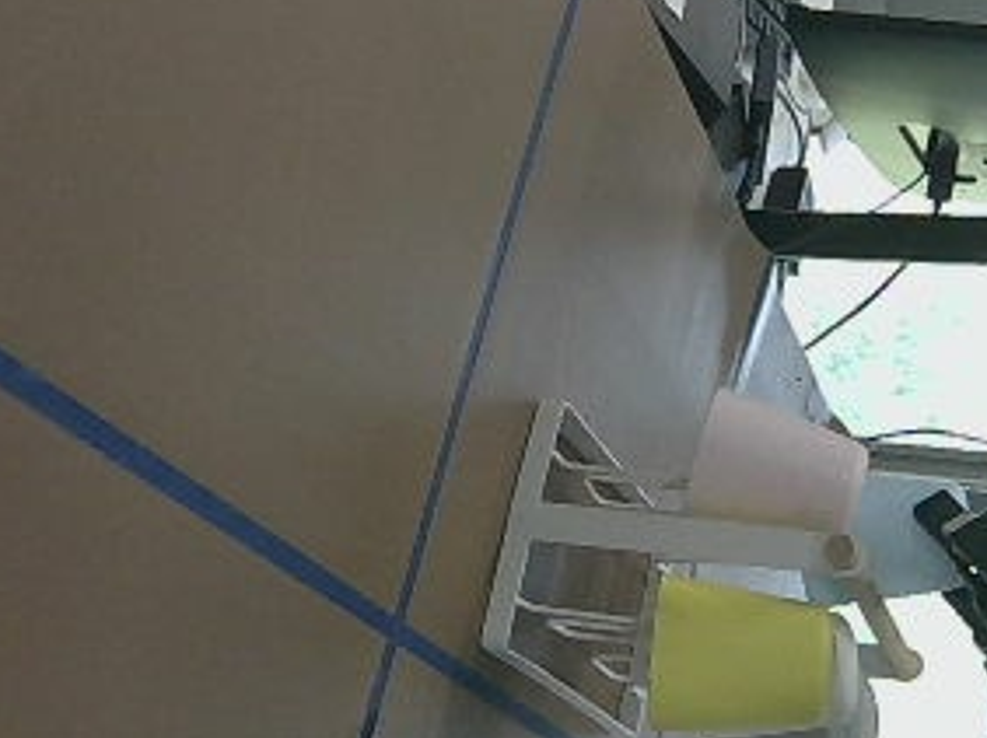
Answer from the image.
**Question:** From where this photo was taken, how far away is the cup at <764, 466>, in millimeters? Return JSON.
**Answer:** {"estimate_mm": 809}

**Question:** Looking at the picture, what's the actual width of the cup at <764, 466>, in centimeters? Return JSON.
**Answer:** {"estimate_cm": 8.3}

